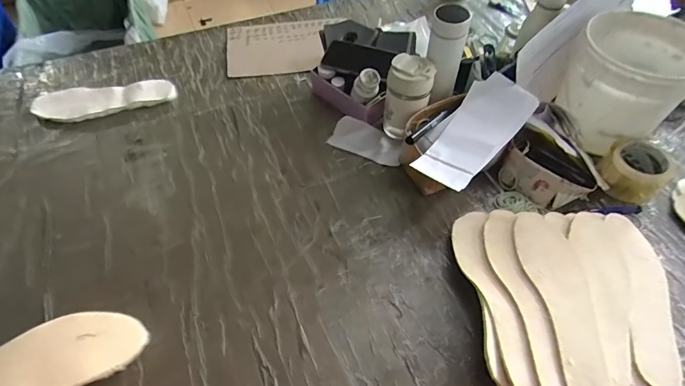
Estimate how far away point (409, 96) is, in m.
0.734
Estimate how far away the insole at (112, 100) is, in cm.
83.9
